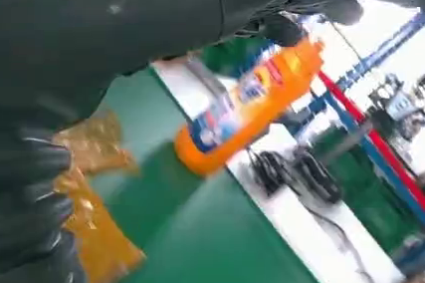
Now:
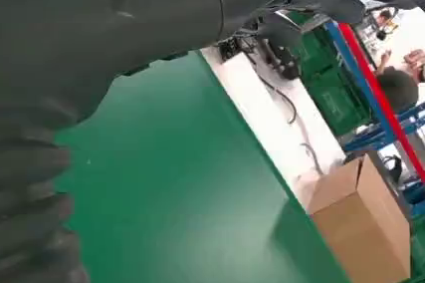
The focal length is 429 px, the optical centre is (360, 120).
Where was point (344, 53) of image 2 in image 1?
[381, 165]
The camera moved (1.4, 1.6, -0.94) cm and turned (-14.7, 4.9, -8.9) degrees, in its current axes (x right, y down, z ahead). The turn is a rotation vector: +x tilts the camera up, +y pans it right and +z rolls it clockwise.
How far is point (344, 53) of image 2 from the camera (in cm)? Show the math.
Same point in image 1: (381, 165)
Lens distortion: small
With the camera's turn undone = (381, 165) rotated by (14.7, -4.9, 8.9) degrees = (346, 55)
Disparity in x = 346 - 344 = 2 px, too small to triangulate
Estimated depth ≈ 242.3 cm
